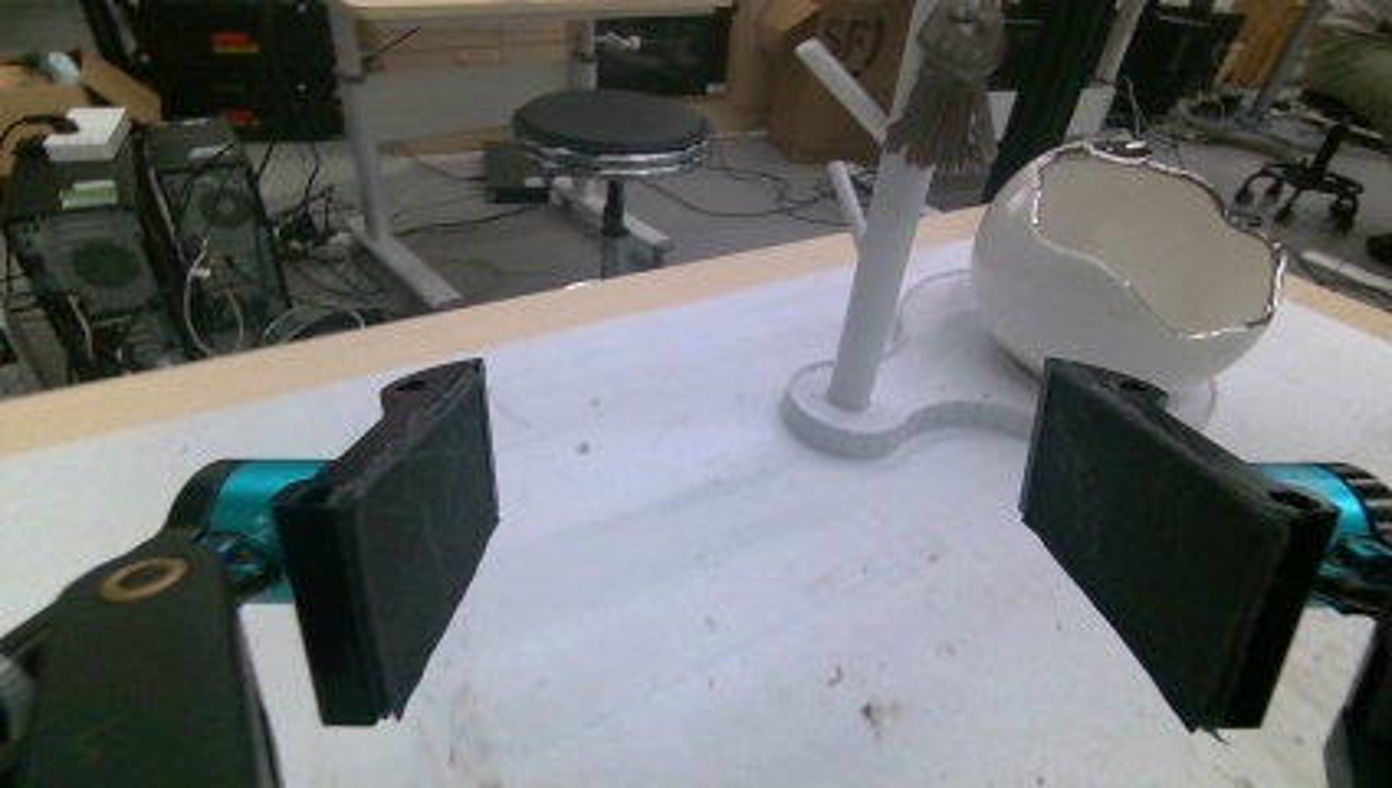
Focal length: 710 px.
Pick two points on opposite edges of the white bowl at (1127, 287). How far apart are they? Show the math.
Physical span ≈ 13.8 cm
Opposite edges: (977, 245), (1277, 283)
Span in pixels = √((1277 − 977)² + (283 − 245)²) = 302 px
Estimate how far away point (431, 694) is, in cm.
21.1
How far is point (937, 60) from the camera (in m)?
0.236
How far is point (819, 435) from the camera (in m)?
0.319
